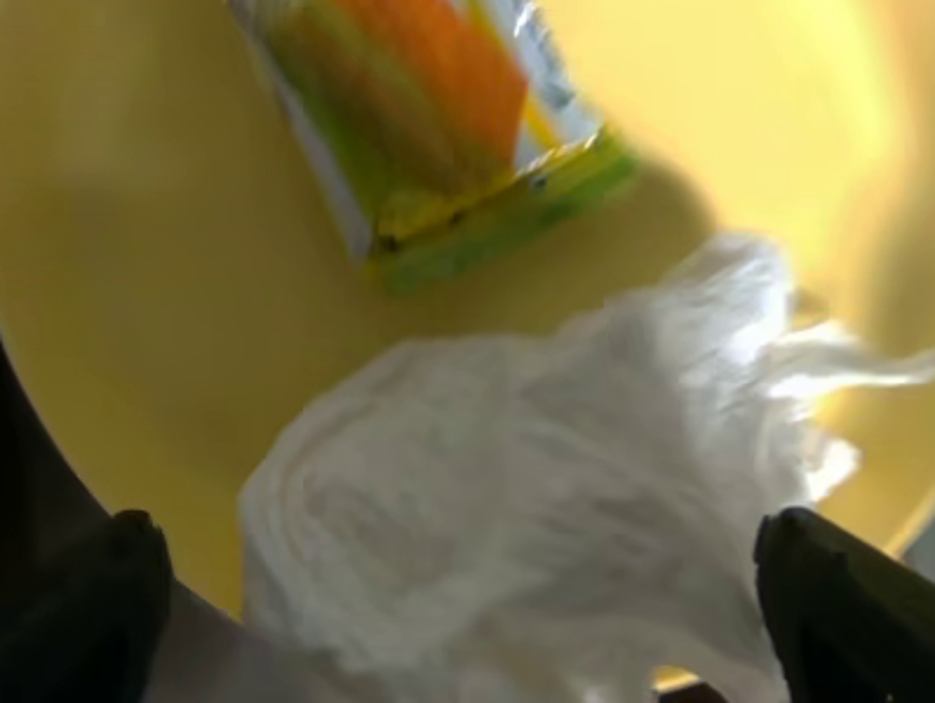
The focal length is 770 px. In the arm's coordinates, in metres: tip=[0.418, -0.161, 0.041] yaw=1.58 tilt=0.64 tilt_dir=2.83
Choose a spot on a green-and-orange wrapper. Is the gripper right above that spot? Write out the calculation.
Green-and-orange wrapper: at (409, 55)
Going straight down, the gripper lands at: (451, 552)
Gap right in the image ≈ -0.003 m
Gap up in the image ≈ 0.076 m
Image right, in the arm's axes = (cos(yaw), sin(yaw)) = (cos(1.58), sin(1.58)) = (-0.009, 1.000)
Image up, in the arm's axes = (-sin(yaw), cos(yaw)) = (-1.000, -0.009)
Move = gap right × image right + gap up × image up = -0.003 × (-0.009, 1.000) + 0.076 × (-1.000, -0.009) = (-0.076, -0.004) m
New position = tip + move = (0.418, -0.161) + (-0.076, -0.004) = (0.342, -0.165) m
Length of the move = √((-0.076)² + (-0.004)²) = 0.076 m
Lined up (within 0.02 m)? 0.076 ≥ 0.02, so no
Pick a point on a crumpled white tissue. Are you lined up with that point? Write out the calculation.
Crumpled white tissue: at (525, 504)
Going straight down, the gripper lands at: (451, 552)
Gap right in the image ≈ 0.008 m
Gap up in the image ≈ 0.007 m
Image right, in the arm's axes = (cos(yaw), sin(yaw)) = (cos(1.58), sin(1.58)) = (-0.009, 1.000)
Image up, in the arm's axes = (-sin(yaw), cos(yaw)) = (-1.000, -0.009)
Move = gap right × image right + gap up × image up = 0.008 × (-0.009, 1.000) + 0.007 × (-1.000, -0.009) = (-0.007, 0.008) m
New position = tip + move = (0.418, -0.161) + (-0.007, 0.008) = (0.411, -0.153) m
Length of the move = √((-0.007)² + 0.008²) = 0.011 m
Lined up (within 0.02 m)? 0.011 < 0.02, so yes
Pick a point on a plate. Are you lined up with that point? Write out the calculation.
Plate: at (151, 304)
Going straight down, the gripper lands at: (451, 552)
Gap right in the image ≈ -0.044 m
Gap up in the image ≈ 0.035 m
Image right, in the arm's axes = (cos(yaw), sin(yaw)) = (cos(1.58), sin(1.58)) = (-0.009, 1.000)
Image up, in the arm's axes = (-sin(yaw), cos(yaw)) = (-1.000, -0.009)
Move = gap right × image right + gap up × image up = -0.044 × (-0.009, 1.000) + 0.035 × (-1.000, -0.009) = (-0.035, -0.044) m
New position = tip + move = (0.418, -0.161) + (-0.035, -0.044) = (0.383, -0.205) m
Length of the move = √((-0.035)² + (-0.044)²) = 0.056 m
Lined up (within 0.02 m)? 0.056 ≥ 0.02, so no
